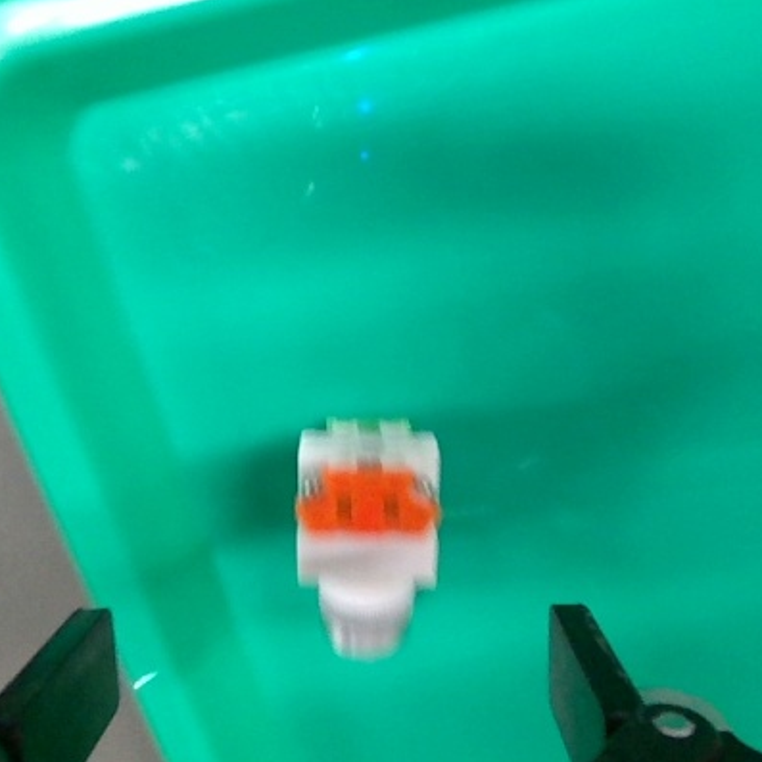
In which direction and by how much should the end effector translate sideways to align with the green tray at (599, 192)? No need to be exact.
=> Right 7cm.
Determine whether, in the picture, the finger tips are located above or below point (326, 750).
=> Above.
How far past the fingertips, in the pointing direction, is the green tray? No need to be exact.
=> 4cm.
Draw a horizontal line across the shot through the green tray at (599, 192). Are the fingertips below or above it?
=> Below.
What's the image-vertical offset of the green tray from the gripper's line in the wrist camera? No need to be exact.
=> Up 11cm.
